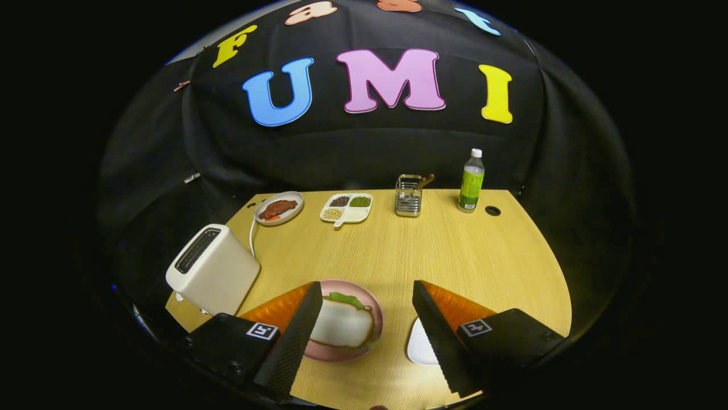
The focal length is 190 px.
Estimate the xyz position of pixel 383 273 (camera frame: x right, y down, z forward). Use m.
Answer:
(0.029, 0.150, 0.380)

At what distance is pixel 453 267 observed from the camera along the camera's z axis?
14.17 inches

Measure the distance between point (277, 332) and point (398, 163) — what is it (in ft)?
2.28

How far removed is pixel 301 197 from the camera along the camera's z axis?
0.67m

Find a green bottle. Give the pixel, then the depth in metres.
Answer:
[471,182], 0.450 metres

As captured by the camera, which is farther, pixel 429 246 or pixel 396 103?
pixel 396 103

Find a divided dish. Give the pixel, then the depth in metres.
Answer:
(347,207), 0.581 metres

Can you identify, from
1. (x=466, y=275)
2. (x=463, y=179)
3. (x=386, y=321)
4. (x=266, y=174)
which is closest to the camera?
(x=386, y=321)

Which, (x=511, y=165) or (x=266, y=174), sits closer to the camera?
(x=511, y=165)

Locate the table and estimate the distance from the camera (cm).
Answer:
(455, 256), 38.4 cm

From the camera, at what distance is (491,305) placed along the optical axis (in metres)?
0.26

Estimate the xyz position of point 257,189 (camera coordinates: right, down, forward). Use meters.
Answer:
(-0.586, -0.135, 0.849)

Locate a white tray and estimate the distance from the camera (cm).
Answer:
(420, 344), 22.9 cm

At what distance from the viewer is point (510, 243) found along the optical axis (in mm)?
376

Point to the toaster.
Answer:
[213,270]

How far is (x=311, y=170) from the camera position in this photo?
2.440ft

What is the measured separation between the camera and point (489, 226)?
1.457 feet

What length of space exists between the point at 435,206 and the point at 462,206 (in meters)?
0.09

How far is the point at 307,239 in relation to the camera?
50.0 centimetres

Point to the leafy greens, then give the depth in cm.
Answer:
(347,299), 31.8 cm

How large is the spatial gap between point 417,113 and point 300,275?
0.66m

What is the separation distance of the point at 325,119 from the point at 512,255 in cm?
75.8

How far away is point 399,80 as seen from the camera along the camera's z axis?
46.2cm
